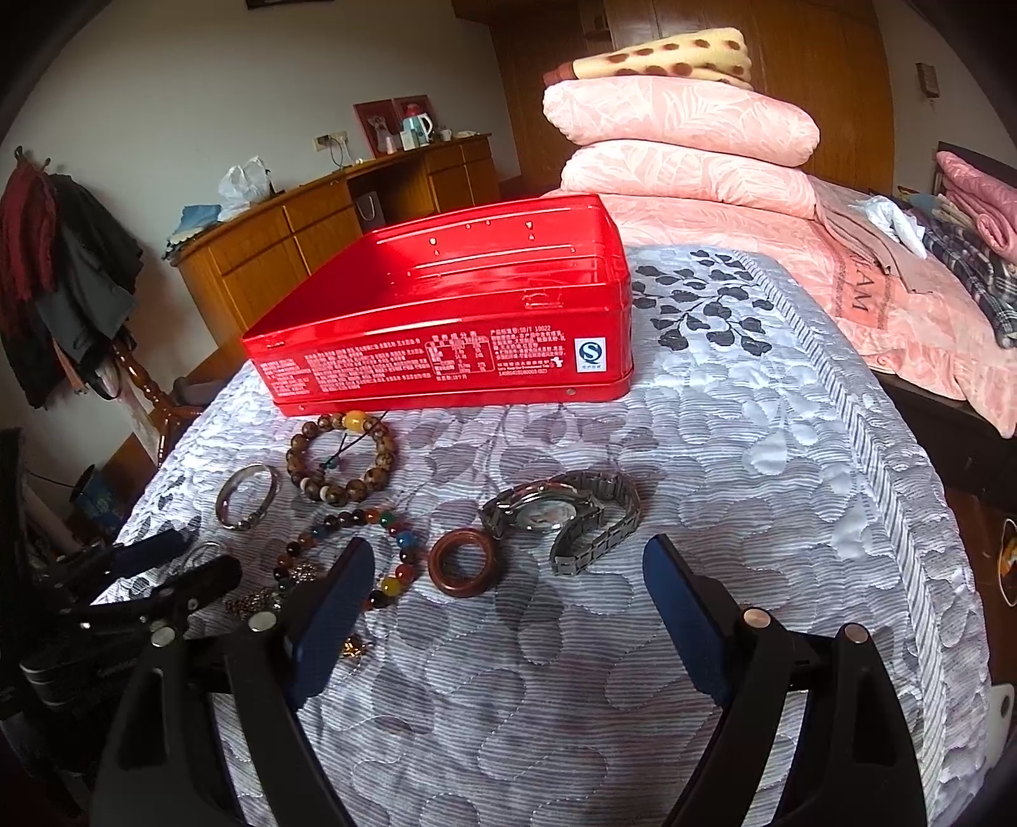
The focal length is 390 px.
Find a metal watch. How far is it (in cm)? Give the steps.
Position in the image: (566, 504)
Opposite edges: (552, 477), (577, 573)
Size in the image = √((577 − 552)² + (573 − 477)²) = 99 px
Real size ≈ 3.8 cm
Depth = focal length × real size ÷ size in the image = 390 × 3.8 ÷ 99 = 15.0 cm
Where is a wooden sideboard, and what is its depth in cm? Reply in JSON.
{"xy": [238, 268], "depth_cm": 115.7}
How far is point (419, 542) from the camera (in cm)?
16.2
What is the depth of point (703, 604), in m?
0.076
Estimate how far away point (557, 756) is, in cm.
9.2
